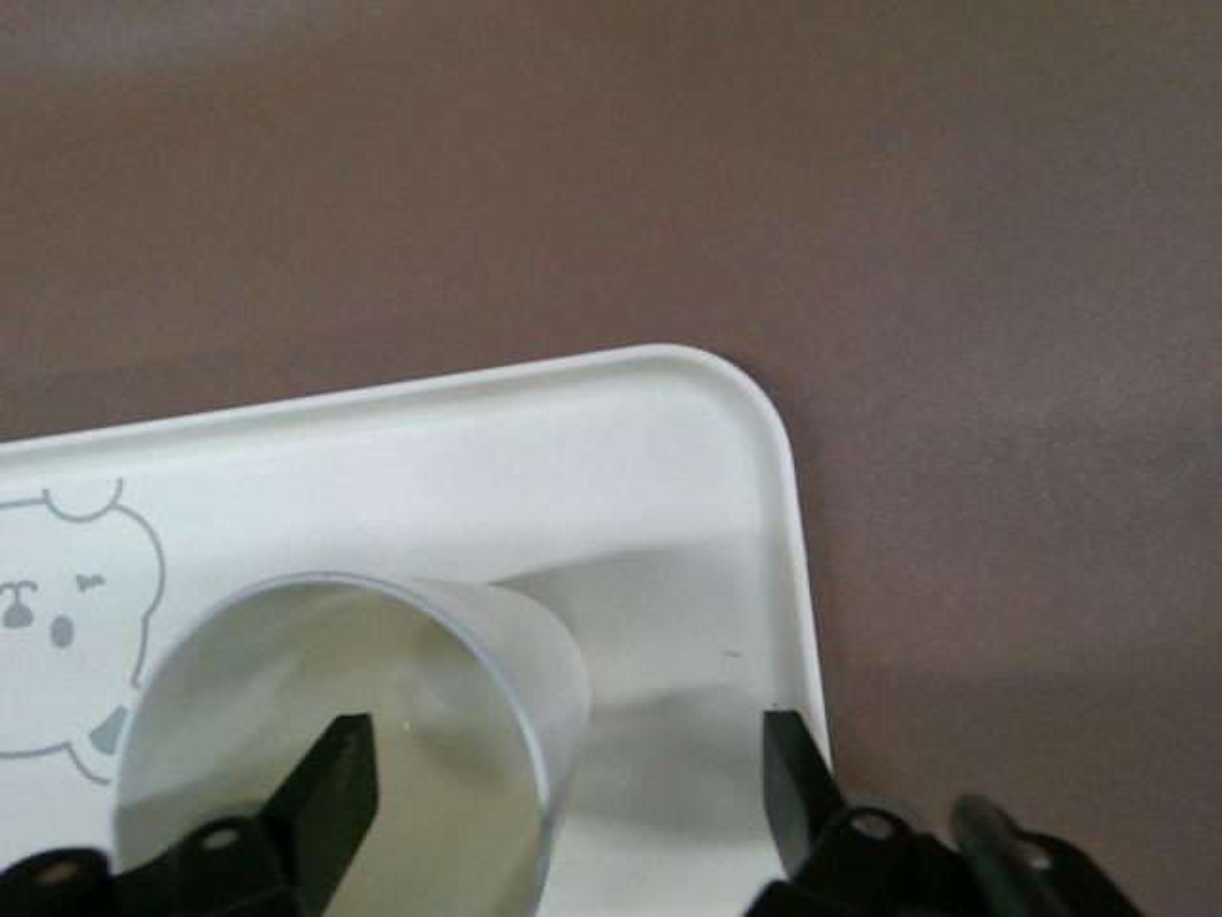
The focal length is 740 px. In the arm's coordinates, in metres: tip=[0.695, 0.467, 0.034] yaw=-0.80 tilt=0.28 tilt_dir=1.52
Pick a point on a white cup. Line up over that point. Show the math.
White cup: pixel (440, 736)
Spot straight below the gripper: (569, 727)
Offset right in the picture ≈ -0.043 m
Offset up in the picture ≈ -0.011 m
Picture right, in the arm's axes = (cos(yaw), sin(yaw)) = (cos(-0.80), sin(-0.80)) = (0.697, -0.717)
Picture up, in the arm's axes = (-sin(yaw), cos(yaw)) = (0.717, 0.697)
Move = offset right × picture right + offset up × picture up = -0.043 × (0.697, -0.717) + (-0.011) × (0.717, 0.697) = (-0.038, 0.023) m
New position = tip + move = (0.695, 0.467) + (-0.038, 0.023) = (0.657, 0.490) m
Length of the move = √((-0.038)² + 0.023²) = 0.044 m
Lined up before moving (within 0.02 m)? 0.044 ≥ 0.02, so no
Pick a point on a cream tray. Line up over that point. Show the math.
Cream tray: pixel (650, 459)
Spot straight below the gripper: (569, 727)
Offset right in the picture ≈ 0.015 m
Offset up in the picture ≈ 0.063 m
Picture right, in the arm's axes = (cos(yaw), sin(yaw)) = (cos(-0.80), sin(-0.80)) = (0.697, -0.717)
Picture up, in the arm's axes = (-sin(yaw), cos(yaw)) = (0.717, 0.697)
Move = offset right × picture right + offset up × picture up = 0.015 × (0.697, -0.717) + 0.063 × (0.717, 0.697) = (0.056, 0.033) m
New position = tip + move = (0.695, 0.467) + (0.056, 0.033) = (0.751, 0.500) m
Length of the move = √(0.056² + 0.033²) = 0.065 m
Lined up before moving (within 0.02 m)? 0.065 ≥ 0.02, so no
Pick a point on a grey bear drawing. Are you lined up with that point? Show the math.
Grey bear drawing: pixel (67, 612)
Spot straight below the gripper: (569, 727)
Offset right in the picture ≈ -0.164 m
Offset up in the picture ≈ 0.021 m
Picture right, in the arm's axes = (cos(yaw), sin(yaw)) = (cos(-0.80), sin(-0.80)) = (0.697, -0.717)
Picture up, in the arm's axes = (-sin(yaw), cos(yaw)) = (0.717, 0.697)
Move = offset right × picture right + offset up × picture up = -0.164 × (0.697, -0.717) + 0.021 × (0.717, 0.697) = (-0.099, 0.132) m
New position = tip + move = (0.695, 0.467) + (-0.099, 0.132) = (0.596, 0.599) m
Length of the move = √((-0.099)² + 0.132²) = 0.165 m
Lined up (within 0.02 m)? 0.165 ≥ 0.02, so no
